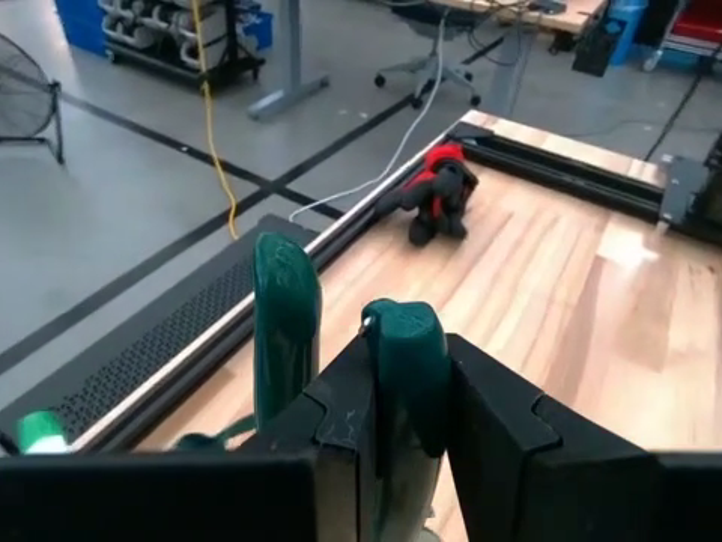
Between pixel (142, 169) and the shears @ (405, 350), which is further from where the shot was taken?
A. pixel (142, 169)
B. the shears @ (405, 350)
A
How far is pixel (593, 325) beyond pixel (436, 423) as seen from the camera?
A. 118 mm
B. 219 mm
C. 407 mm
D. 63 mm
C
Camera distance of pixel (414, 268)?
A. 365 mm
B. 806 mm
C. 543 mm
C
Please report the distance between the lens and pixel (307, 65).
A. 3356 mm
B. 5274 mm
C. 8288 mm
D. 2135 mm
A
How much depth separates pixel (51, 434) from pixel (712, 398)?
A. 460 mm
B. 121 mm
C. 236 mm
C
